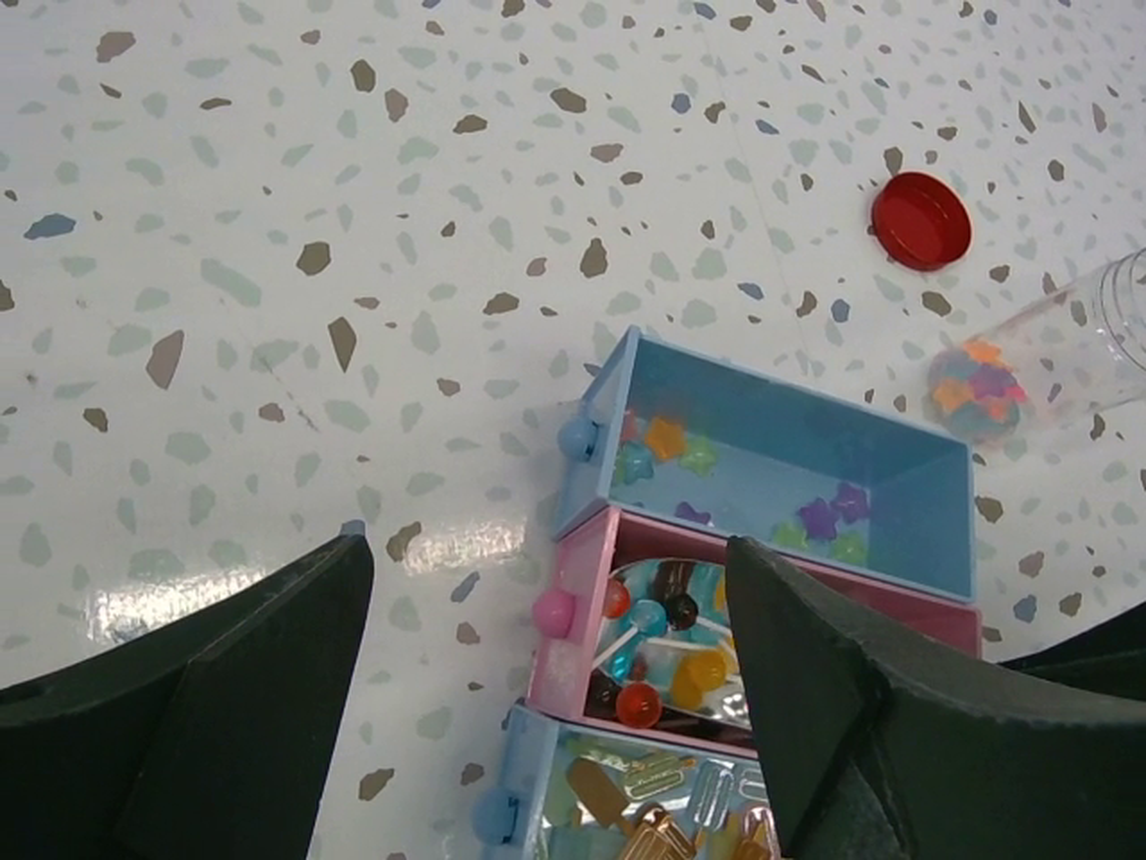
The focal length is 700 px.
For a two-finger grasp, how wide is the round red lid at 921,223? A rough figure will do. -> 6 centimetres.
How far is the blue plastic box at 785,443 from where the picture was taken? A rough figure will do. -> 34 centimetres.
